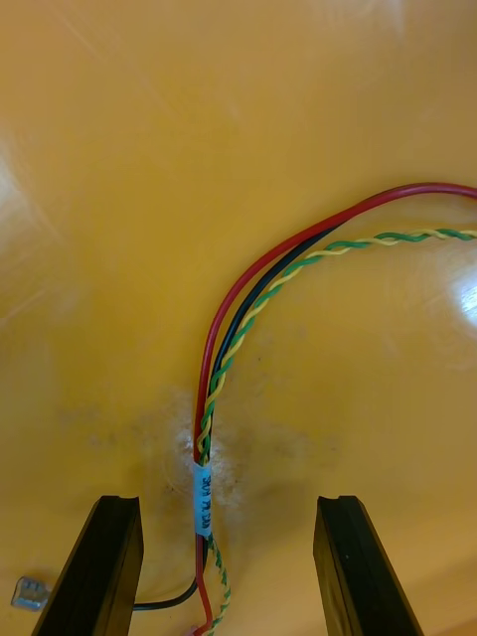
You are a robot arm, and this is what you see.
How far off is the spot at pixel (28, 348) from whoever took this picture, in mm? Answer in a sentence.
I'd say 92 mm.
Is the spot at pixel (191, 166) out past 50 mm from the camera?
Yes
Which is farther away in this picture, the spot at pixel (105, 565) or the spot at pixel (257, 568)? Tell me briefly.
Probably the spot at pixel (257, 568).
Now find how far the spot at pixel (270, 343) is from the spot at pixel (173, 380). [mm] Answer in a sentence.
That's roughly 26 mm.
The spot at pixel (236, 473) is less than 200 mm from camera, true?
Yes
